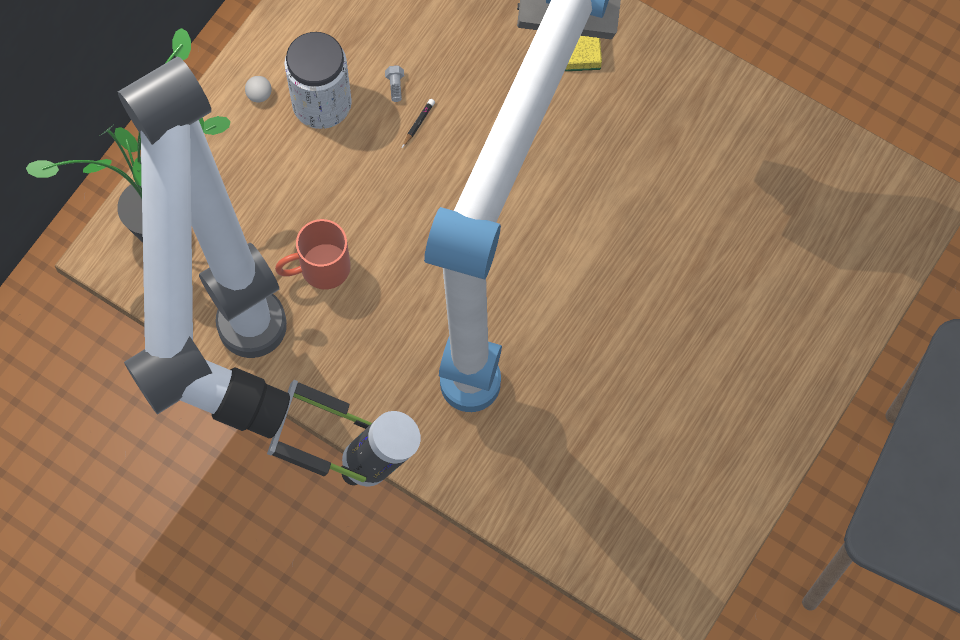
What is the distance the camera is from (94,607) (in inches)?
138.14

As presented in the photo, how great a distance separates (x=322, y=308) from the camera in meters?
2.927

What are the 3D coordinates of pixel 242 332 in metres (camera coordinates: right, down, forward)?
(-0.337, 0.018, 2.858)

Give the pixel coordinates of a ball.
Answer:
(258,89)

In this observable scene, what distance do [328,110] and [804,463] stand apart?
2.820 ft

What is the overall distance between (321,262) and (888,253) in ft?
2.728

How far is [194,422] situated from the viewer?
11.890ft

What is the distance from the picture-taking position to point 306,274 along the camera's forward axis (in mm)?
2908

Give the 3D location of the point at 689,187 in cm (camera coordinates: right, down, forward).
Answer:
(31.1, -19.7, 299.5)

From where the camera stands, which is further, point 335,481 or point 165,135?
point 335,481

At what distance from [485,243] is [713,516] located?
73.3cm

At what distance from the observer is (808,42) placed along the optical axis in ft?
12.765

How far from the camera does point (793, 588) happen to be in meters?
3.526

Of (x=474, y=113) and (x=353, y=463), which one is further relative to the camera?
(x=474, y=113)

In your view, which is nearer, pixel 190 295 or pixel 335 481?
pixel 190 295

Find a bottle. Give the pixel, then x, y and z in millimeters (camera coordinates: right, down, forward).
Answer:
(382, 448), at (-118, 156, 2447)

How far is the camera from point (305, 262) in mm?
2857

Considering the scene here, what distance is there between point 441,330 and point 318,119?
369 mm

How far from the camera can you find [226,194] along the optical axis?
255.9cm
